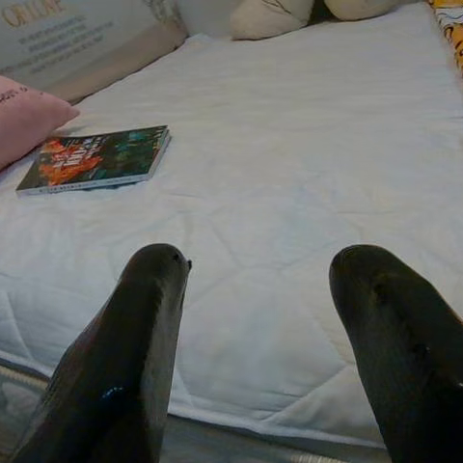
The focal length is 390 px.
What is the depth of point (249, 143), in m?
0.549
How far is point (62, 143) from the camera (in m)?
0.617
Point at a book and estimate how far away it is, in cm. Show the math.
Location: (95, 157)
Edges: (29, 167), (161, 153)
Size in the image = √((161 − 29)² + (167 − 153)²) = 133 px
True size ≈ 19.8 cm
Distance from the camera = focal length × true size ÷ size in the image = 390 × 19.8 ÷ 133 = 58.1 cm
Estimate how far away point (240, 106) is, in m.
0.679
